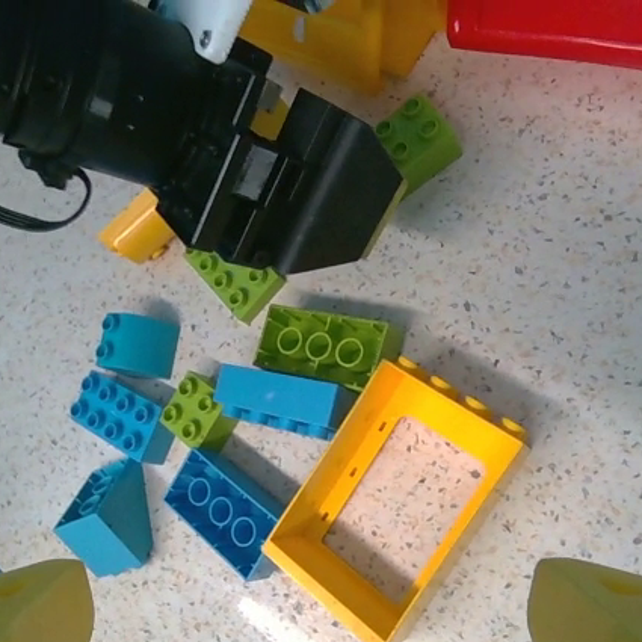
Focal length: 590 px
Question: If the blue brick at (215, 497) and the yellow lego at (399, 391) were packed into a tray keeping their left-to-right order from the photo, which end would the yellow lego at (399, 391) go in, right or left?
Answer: right

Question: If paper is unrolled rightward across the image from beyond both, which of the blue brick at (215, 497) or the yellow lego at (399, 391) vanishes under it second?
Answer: the yellow lego

